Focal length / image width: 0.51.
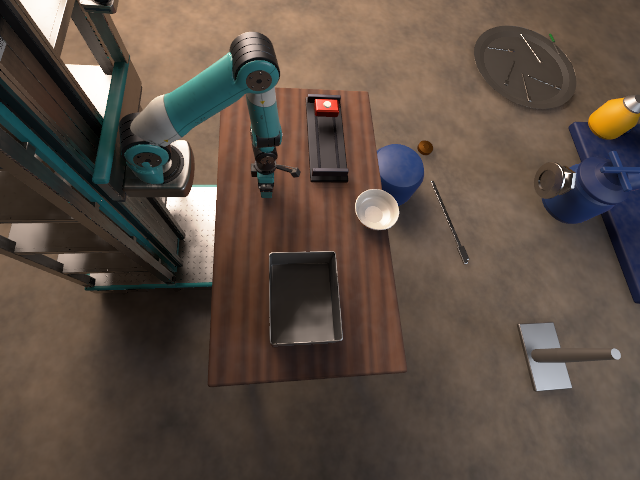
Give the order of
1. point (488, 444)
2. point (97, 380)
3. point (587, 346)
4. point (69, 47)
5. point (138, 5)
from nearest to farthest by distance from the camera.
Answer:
point (97, 380)
point (488, 444)
point (587, 346)
point (69, 47)
point (138, 5)

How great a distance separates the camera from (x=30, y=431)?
1.445 meters

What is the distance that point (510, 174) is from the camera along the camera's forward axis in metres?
2.241

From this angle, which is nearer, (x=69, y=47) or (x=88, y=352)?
(x=88, y=352)

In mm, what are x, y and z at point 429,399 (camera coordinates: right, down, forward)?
(555, 808, 1690)

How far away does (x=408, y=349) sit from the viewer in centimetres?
176.2

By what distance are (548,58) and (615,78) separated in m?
0.580

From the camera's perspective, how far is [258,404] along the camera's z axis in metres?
1.588

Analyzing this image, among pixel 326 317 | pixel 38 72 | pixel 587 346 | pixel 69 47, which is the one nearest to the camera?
pixel 38 72

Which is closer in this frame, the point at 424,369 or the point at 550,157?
the point at 424,369

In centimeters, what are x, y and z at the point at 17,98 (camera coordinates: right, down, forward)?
(-52.9, -24.8, 58.4)

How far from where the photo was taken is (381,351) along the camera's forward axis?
103.8 cm

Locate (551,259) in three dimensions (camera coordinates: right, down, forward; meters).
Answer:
(1.426, 0.120, 2.056)

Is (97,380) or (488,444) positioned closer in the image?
(97,380)

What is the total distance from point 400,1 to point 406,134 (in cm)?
130.6

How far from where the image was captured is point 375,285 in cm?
110.9

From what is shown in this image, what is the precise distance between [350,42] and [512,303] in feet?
6.920

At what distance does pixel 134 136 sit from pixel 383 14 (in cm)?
257.6

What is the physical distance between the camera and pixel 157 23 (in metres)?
2.313

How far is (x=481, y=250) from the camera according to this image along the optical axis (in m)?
2.017

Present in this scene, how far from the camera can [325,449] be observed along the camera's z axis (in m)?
1.558

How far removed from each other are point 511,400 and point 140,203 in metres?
1.978

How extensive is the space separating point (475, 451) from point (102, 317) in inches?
76.41
